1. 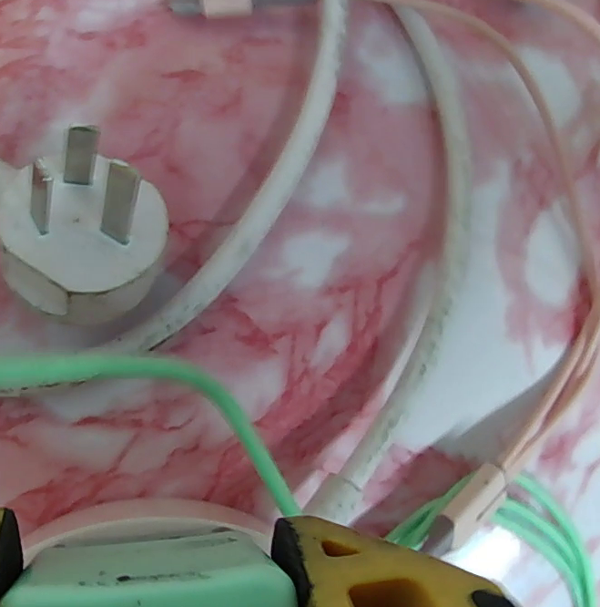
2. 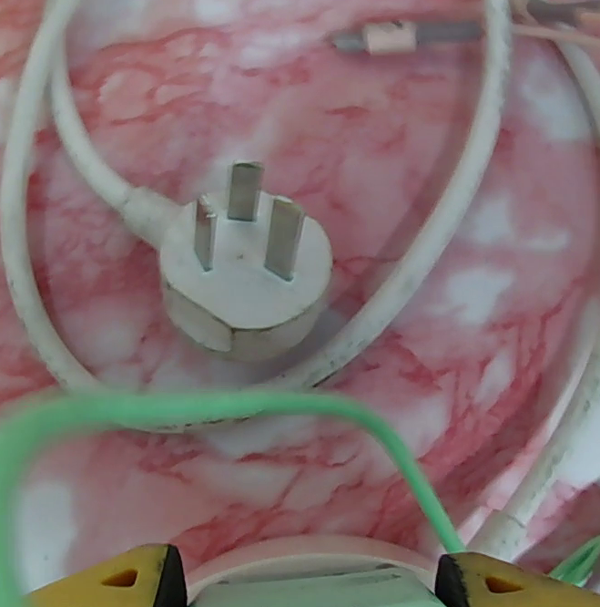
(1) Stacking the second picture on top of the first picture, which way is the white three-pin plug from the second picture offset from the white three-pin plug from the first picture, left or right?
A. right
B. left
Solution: A
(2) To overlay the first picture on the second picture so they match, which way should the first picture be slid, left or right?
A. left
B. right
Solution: B
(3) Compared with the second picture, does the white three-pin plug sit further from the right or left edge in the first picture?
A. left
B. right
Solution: B
